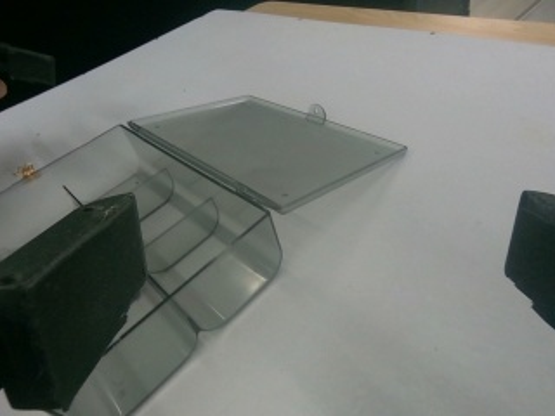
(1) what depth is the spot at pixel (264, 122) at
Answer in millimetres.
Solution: About 342 millimetres from the camera.
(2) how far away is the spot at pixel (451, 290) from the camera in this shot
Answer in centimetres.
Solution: Its depth is about 18.4 centimetres.
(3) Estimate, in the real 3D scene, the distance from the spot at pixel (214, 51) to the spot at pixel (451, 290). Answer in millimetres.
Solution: approx 442 millimetres
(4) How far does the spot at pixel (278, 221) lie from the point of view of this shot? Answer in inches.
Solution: That's 9.7 inches.
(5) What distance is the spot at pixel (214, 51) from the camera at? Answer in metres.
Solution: The camera is 0.506 metres from the spot at pixel (214, 51).
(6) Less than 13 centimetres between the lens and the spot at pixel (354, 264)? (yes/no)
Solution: No
